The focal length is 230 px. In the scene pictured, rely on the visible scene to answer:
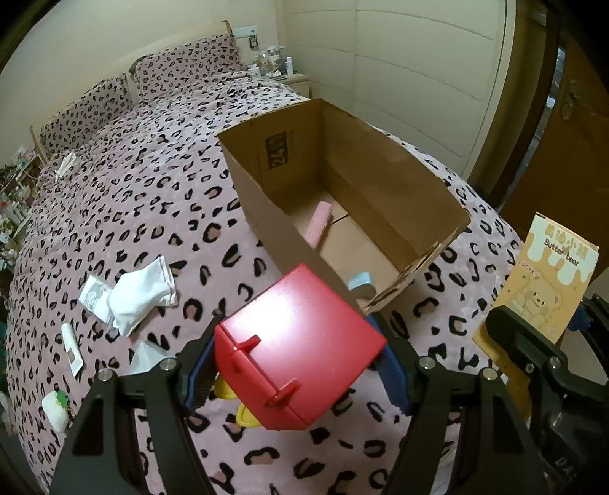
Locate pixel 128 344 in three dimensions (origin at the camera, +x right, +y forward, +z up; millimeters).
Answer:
(-254, 264, -135)

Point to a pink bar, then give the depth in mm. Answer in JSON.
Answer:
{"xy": [320, 221], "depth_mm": 328}

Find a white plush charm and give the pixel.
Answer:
[55,409]

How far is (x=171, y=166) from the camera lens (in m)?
0.507

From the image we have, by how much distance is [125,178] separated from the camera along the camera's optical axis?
509 millimetres

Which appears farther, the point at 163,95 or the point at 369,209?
the point at 163,95

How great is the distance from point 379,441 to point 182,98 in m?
1.460

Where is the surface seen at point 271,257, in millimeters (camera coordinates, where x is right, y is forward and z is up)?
(-37, 332, -5)

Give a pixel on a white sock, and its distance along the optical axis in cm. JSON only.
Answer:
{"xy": [141, 293], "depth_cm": 27.2}

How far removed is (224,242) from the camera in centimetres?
34.8

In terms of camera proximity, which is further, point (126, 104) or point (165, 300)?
point (126, 104)

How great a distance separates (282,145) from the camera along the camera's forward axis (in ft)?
0.915

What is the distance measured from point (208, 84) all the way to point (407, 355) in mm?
1486

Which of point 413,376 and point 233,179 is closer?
point 413,376

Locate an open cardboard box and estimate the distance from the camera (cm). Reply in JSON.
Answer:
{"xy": [259, 190], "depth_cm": 18.4}

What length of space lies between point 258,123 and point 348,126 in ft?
0.350

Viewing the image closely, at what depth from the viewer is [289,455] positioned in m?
0.196

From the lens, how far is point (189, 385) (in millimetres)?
66

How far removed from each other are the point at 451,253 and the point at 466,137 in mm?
787

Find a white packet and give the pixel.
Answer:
[93,297]

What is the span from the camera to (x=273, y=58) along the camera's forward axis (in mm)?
1337

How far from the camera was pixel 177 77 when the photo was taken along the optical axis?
3.377ft

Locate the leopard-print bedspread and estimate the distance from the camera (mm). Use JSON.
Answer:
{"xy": [152, 198], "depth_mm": 438}
